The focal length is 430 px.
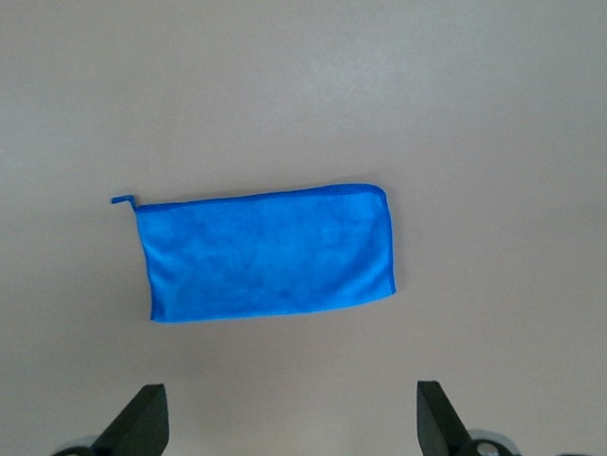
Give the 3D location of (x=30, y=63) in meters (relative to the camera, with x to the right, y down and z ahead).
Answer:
(-0.289, -0.174, 0.459)

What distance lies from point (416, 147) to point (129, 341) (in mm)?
421

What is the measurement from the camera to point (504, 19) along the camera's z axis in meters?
0.44

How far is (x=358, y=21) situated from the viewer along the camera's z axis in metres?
0.44

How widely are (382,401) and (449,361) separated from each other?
0.10m

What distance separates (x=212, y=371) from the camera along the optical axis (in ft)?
1.79

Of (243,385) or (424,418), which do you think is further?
(243,385)

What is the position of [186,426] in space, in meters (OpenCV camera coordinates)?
(-0.156, 0.266, 0.567)

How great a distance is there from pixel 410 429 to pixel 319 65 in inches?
18.76

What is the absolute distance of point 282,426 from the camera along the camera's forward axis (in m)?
0.56

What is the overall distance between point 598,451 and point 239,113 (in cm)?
65.7

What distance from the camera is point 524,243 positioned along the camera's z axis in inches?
19.46

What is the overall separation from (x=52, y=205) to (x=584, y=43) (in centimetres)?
61.6

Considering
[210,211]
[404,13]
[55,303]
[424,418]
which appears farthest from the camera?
[55,303]

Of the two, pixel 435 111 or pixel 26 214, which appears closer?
pixel 435 111

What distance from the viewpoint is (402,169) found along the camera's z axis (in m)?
0.48

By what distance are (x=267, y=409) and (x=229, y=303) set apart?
15.9 centimetres

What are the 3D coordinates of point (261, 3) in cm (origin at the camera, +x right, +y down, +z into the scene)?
(-4.3, -23.0, 43.9)

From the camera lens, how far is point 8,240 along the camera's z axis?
507mm

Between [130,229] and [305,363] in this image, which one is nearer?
[130,229]

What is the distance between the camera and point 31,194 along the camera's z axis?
49.4cm

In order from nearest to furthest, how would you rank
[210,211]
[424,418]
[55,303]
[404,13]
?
[424,418] < [404,13] < [210,211] < [55,303]

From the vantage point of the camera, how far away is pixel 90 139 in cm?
47.8
